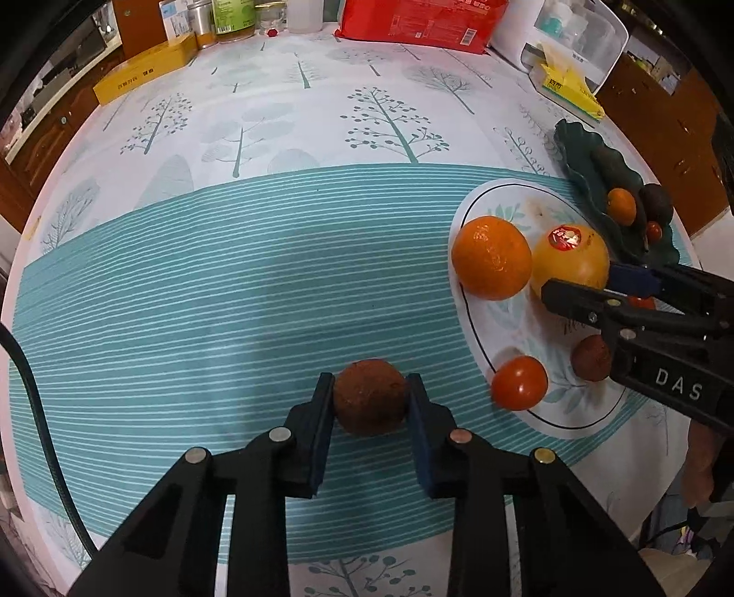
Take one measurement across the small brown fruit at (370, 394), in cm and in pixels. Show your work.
True span ≈ 3.0 cm
Edge pixels: (366, 359), (375, 435)
Apparent span = √((375 − 366)² + (435 − 359)²) = 77 px
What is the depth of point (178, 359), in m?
0.121
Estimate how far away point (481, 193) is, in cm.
18.0
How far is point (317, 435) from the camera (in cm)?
7.7
